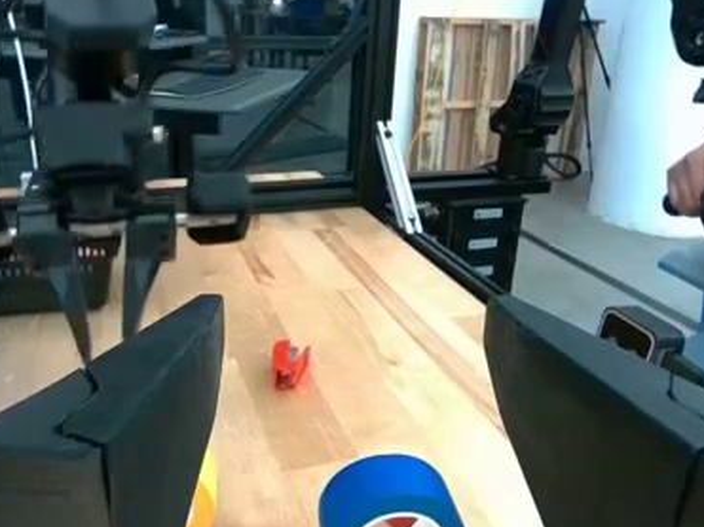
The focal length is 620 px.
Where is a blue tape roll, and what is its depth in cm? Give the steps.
Location: (389, 486)
Endpoints: (321, 502), (452, 502)
Span in the image = 452 - 321 = 131 px
Actual span ≈ 5.8 cm
Distance = focal length × actual span / span in the image = 620 × 5.8 / 131 = 27.5 cm
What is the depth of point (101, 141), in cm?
32.9
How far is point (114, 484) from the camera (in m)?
0.061
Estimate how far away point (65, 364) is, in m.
0.443
